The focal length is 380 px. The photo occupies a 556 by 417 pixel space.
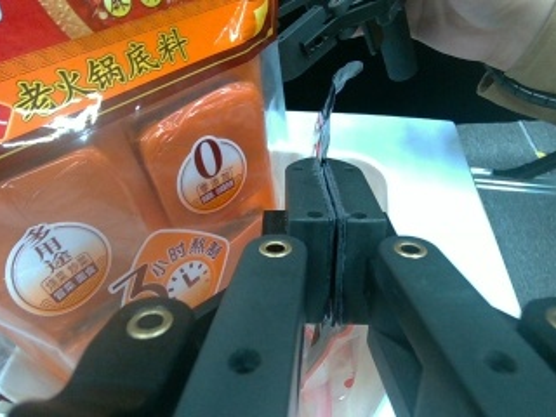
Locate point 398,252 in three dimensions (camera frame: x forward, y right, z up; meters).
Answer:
(0.078, 0.025, -0.009)

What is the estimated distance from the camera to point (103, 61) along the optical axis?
12.7 cm

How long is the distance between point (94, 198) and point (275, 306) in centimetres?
10.2

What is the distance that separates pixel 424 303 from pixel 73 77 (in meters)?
0.124

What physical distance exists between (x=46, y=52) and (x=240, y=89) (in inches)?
2.77

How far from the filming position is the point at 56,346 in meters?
0.151

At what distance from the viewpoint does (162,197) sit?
0.158 m

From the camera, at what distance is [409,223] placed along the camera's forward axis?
0.297m

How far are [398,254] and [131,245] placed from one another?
11.6cm

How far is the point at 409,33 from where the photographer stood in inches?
11.16

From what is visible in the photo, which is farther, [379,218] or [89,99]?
[89,99]

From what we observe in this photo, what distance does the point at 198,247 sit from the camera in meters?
0.180

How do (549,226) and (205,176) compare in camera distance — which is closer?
(205,176)

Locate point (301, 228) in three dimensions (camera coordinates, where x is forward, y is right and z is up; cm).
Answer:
(9.0, 0.6, -0.5)

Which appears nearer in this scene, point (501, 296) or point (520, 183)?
point (501, 296)

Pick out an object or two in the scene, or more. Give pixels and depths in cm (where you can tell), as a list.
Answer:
- packet [329, 122]
- large orange pouch [92, 174]: 13.6 cm

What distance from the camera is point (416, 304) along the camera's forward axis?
6.3 centimetres

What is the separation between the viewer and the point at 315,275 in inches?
3.59
